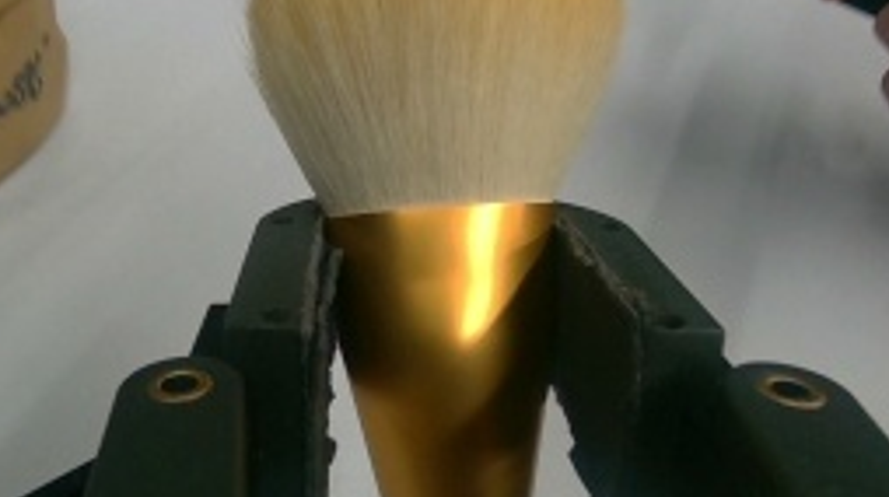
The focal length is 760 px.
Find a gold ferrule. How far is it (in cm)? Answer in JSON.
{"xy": [446, 295], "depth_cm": 8.1}
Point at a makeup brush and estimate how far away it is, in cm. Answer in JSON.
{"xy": [435, 12], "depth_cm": 7.5}
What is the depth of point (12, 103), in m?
0.206
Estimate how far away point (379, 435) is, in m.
0.088
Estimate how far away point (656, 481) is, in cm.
7.1
